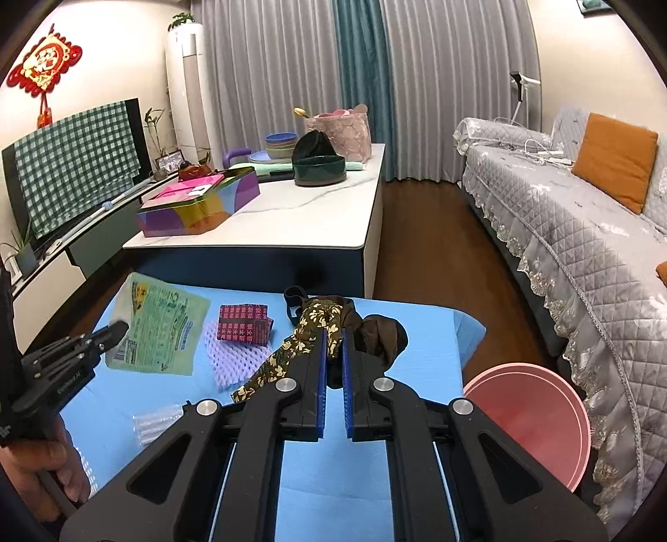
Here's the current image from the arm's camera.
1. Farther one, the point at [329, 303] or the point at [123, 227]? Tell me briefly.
Farther: the point at [123, 227]
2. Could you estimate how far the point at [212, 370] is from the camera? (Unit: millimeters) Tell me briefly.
About 315 millimetres from the camera.
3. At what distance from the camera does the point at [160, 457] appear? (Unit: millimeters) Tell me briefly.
Maybe 41 millimetres.
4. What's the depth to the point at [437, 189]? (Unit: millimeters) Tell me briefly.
Close to 1821 millimetres.
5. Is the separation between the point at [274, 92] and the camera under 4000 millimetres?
Yes
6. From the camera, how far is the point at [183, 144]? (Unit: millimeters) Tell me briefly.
About 1645 millimetres from the camera.
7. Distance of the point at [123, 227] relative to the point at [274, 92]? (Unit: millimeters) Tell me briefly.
About 1613 millimetres.
